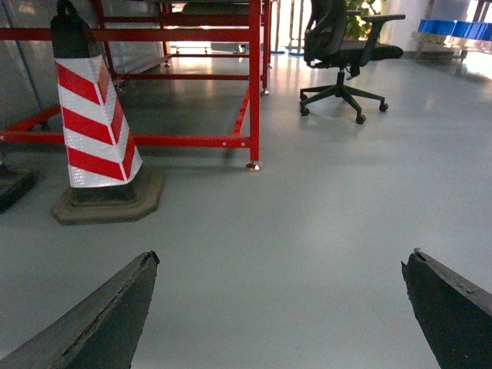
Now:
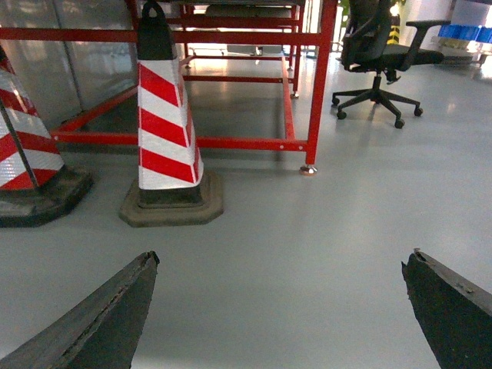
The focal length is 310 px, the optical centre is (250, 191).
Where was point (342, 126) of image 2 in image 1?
[304, 122]
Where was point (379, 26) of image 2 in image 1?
[335, 21]
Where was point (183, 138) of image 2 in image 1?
[108, 136]
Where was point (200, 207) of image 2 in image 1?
[132, 205]
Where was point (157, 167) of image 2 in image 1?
[85, 165]
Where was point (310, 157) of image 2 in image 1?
[254, 154]
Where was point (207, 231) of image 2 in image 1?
[136, 228]
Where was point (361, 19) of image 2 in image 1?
[321, 15]
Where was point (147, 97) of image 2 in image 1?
[68, 95]
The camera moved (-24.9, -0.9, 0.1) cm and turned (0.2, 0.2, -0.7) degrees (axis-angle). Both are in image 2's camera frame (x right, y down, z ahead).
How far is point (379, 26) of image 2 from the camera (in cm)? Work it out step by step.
Same point in image 1: (335, 21)
Lens distortion: small
Without the rotation = (335, 21) rotated by (-0.2, -0.2, 0.7) degrees = (336, 24)
Disparity in x = 336 − 379 = -43 px
Pixels from centre = 336 − 250 = 86 px
Depth = (focal length × move right − pixels from centre × move ahead) ÷ disparity = (310 × (-24.9) − 86 × 0.1) ÷ (-43) = (-7719 − 8.6) ÷ (-43) = -7727.6 ÷ (-43) = 179.7 cm
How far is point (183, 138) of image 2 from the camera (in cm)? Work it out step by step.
Same point in image 1: (108, 136)
Lens distortion: small
Without the rotation = (108, 136) rotated by (-0.2, -0.2, 0.7) degrees = (107, 135)
Disparity in x = 107 − 183 = -76 px
Pixels from centre = 107 − 250 = -143 px
Depth = (focal length × move right − pixels from centre × move ahead) ÷ disparity = (310 × (-24.9) − (-143) × 0.1) ÷ (-76) = (-7719 − (-14.3)) ÷ (-76) = -7704.7 ÷ (-76) = 101.4 cm
